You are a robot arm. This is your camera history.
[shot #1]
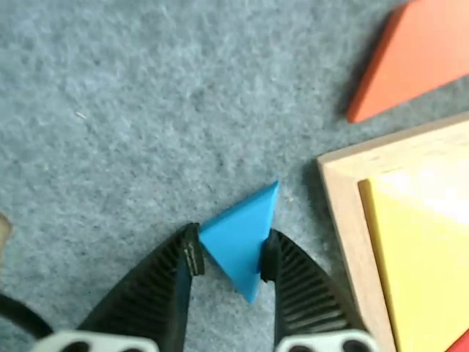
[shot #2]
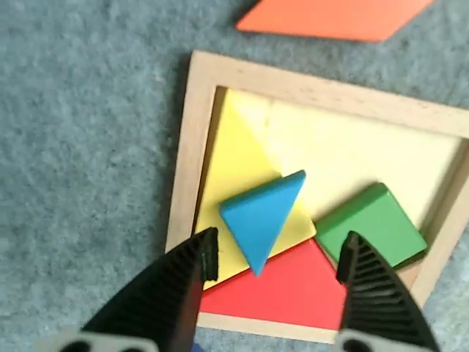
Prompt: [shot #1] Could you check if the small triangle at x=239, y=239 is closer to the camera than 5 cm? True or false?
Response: False

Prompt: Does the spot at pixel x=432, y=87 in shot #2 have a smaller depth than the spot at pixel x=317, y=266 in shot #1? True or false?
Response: False

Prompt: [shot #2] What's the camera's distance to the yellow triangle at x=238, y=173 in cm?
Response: Approximately 12.4 cm

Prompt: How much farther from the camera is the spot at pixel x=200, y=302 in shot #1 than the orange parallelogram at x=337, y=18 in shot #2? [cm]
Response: 2.8 cm

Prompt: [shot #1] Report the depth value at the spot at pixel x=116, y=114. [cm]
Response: Approximately 10.4 cm

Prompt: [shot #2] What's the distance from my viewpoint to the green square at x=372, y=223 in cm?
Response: Approximately 13.2 cm

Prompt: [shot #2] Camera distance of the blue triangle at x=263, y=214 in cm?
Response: Approximately 11.8 cm

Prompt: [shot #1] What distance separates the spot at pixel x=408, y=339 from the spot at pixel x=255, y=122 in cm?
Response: Approximately 10.0 cm

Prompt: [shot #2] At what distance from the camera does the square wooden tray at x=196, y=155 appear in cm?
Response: Approximately 12.2 cm

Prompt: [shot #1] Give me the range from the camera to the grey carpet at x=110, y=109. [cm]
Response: Approximately 10.3 cm

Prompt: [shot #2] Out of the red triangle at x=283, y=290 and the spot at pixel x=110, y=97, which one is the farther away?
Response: The red triangle at x=283, y=290

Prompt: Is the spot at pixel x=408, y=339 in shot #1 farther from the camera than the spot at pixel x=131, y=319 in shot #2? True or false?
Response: True

